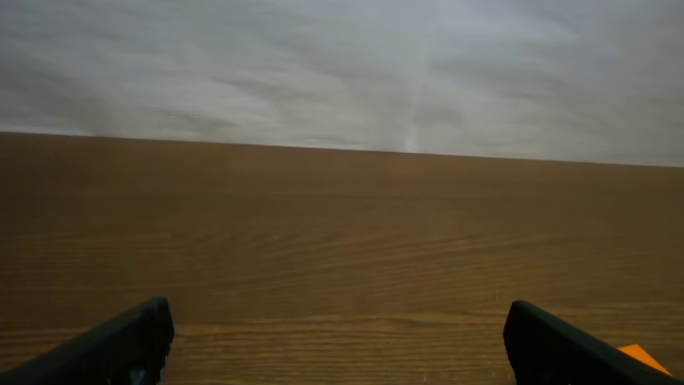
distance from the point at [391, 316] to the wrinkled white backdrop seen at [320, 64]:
41.5cm.
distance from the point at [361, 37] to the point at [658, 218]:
56.3cm.
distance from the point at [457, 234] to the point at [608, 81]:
48.5cm.
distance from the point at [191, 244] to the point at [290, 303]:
13.4cm.
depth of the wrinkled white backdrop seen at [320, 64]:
56.7cm.
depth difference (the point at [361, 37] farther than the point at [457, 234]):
10.4cm.
